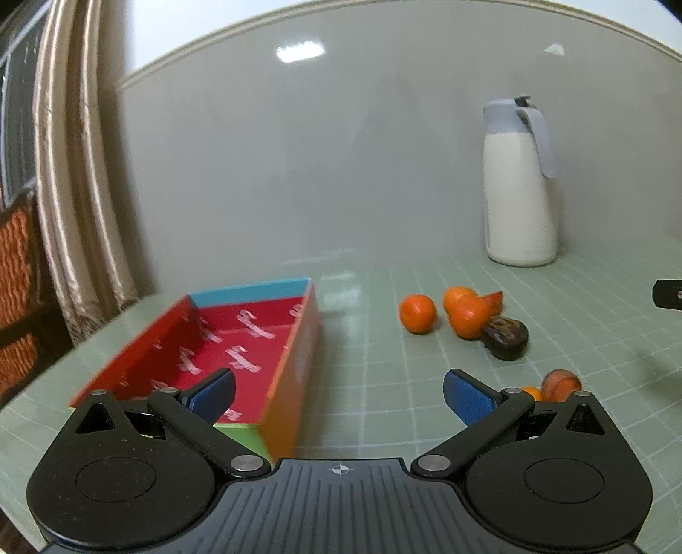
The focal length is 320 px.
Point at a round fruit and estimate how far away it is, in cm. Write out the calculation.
Pixel: (417, 312)
Edges: (418, 294), (418, 333)
Apparent size = 333 - 294 = 39 px
Actual size ≈ 4.0 cm
Distance = focal length × actual size / apparent size = 320 × 4.0 / 39 = 32.8 cm
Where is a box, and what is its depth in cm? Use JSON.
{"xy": [261, 330], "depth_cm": 37.7}
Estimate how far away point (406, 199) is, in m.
0.55
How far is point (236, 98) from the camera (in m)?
0.52
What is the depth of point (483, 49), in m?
0.43
